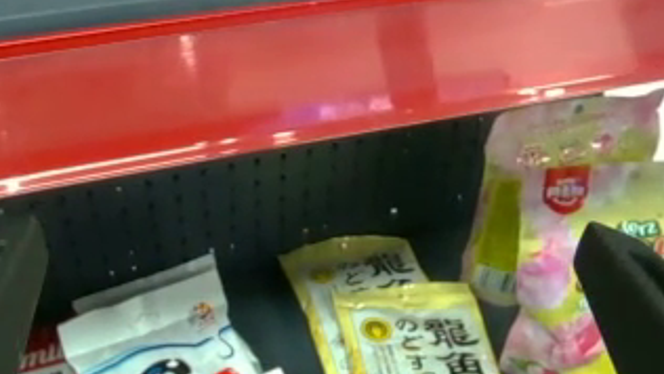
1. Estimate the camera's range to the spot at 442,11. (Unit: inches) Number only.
8.7
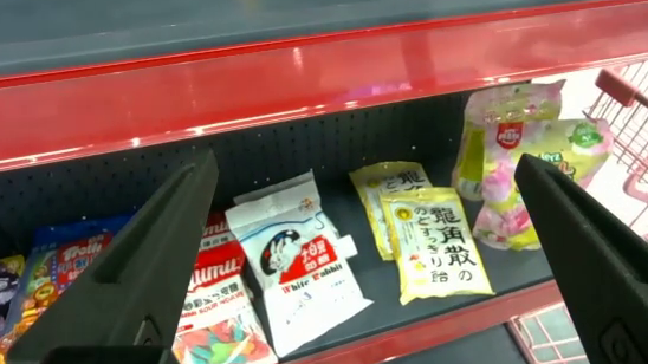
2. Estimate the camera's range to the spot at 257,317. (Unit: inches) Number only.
20.1
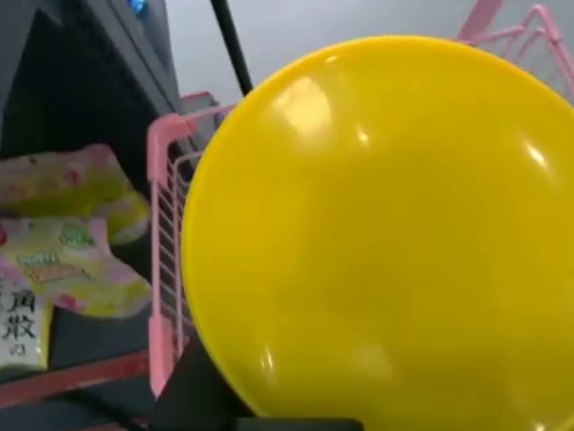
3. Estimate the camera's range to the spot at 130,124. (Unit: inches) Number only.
24.6
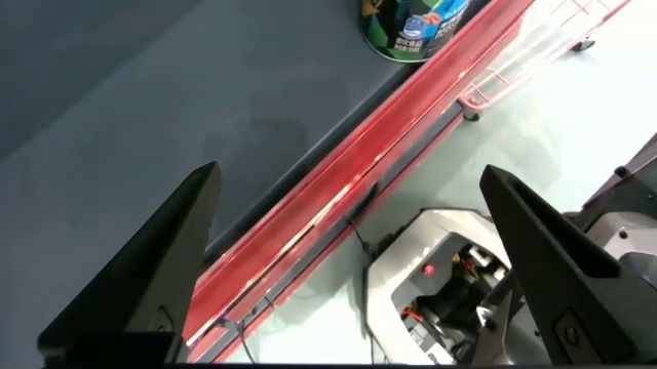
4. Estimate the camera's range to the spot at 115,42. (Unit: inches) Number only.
9.3
